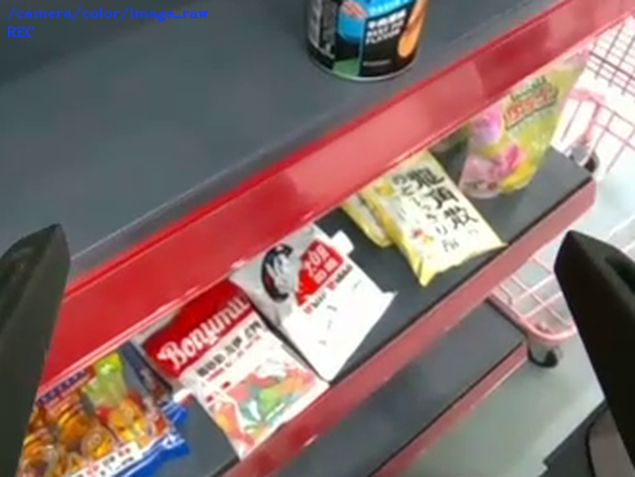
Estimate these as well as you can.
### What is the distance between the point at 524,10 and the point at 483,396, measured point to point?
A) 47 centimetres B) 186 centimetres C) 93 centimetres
C

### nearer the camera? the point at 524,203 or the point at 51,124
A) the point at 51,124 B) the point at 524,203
A

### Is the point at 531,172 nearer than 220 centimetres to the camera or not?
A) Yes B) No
A

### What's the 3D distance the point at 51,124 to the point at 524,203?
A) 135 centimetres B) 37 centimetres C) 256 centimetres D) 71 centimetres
D

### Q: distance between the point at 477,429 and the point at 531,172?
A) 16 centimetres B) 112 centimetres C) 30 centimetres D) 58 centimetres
D

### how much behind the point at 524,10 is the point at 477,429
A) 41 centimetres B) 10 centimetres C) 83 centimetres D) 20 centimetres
C

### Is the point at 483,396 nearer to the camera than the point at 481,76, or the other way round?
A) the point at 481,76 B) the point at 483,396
A

